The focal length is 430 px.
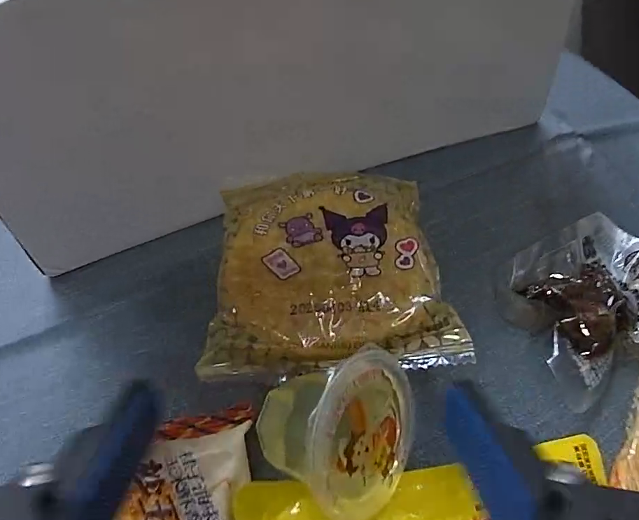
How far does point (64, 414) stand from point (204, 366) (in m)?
0.063

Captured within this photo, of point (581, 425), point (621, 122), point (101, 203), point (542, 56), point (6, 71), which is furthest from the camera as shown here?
point (621, 122)

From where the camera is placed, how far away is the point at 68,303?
0.526ft

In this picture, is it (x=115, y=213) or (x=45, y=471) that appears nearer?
(x=45, y=471)

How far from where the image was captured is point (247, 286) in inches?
5.63

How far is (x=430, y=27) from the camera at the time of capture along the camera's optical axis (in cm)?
15.2

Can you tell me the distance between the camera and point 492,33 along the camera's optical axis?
0.539 feet

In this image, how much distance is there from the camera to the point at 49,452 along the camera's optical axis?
12.2cm

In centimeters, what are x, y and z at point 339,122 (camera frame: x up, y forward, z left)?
(5.7, 17.3, -0.8)

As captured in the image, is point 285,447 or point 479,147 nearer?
point 285,447

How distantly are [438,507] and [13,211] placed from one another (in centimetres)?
18.0

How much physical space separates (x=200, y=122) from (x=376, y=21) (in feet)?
0.247

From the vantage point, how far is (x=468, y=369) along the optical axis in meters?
0.142

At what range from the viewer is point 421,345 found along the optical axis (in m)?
0.128

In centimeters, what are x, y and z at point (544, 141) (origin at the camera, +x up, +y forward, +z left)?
(6.9, 21.9, -13.1)

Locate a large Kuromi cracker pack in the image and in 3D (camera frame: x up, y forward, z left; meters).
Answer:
[326,275], at (-0.005, 0.146, -0.002)

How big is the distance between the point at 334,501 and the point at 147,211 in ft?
0.431

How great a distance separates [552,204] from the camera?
19.0 cm

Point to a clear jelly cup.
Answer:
[347, 443]

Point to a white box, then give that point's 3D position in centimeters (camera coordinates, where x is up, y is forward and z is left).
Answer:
(242,64), at (6.7, 13.6, 2.6)
